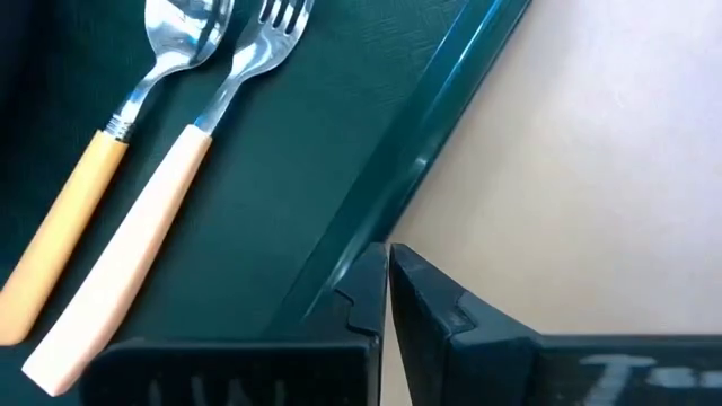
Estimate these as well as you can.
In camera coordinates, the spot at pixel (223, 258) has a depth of 153 mm.
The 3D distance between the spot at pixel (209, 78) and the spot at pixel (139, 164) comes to 49 mm.
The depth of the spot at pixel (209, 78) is 156 mm.
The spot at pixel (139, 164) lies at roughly 161 mm from the camera.
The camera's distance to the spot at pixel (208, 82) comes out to 156 mm.
